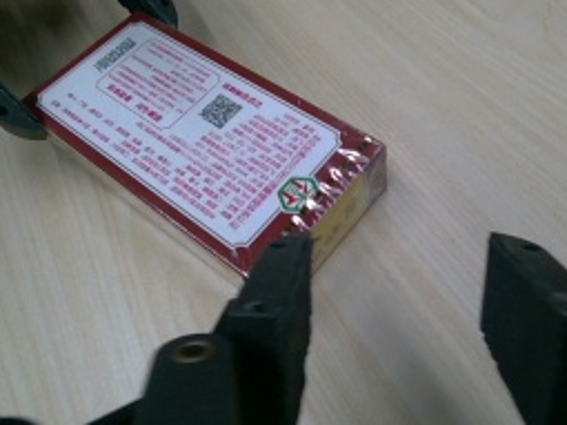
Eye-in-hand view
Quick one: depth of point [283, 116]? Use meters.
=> Roughly 0.16 meters.
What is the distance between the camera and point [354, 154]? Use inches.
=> Depth: 6 inches.
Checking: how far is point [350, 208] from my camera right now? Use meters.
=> It's roughly 0.15 meters from the lens.
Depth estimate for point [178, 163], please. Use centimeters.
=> Roughly 16 centimeters from the viewpoint.
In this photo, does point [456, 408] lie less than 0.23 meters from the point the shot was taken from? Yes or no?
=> Yes
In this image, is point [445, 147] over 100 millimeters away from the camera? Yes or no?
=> Yes
